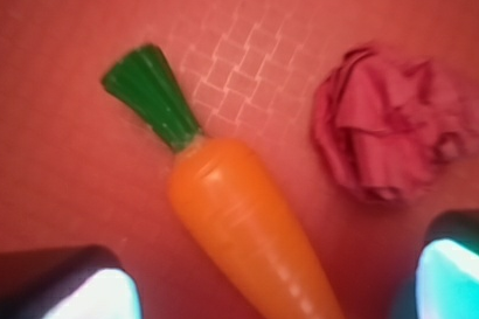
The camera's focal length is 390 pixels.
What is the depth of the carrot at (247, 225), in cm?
11.1
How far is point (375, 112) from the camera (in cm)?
9.9
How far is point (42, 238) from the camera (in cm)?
12.2
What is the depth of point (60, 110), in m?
0.126
